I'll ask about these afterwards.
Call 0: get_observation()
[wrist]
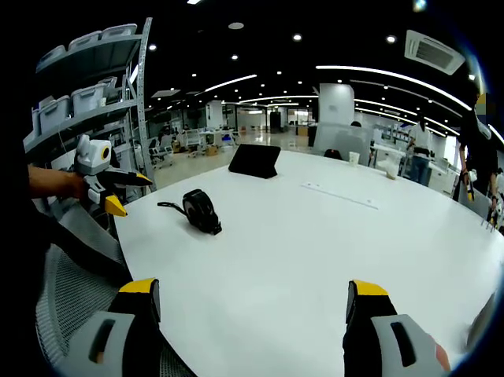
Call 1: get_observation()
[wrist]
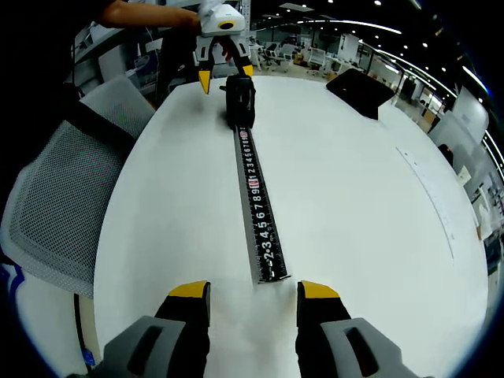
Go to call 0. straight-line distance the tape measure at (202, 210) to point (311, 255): 0.24 metres
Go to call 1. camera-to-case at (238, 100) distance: 0.22 metres
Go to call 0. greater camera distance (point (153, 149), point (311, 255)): point (153, 149)
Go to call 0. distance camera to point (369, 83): 3.04 metres
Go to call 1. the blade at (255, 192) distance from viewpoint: 0.18 metres
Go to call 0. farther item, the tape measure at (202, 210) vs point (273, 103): point (273, 103)
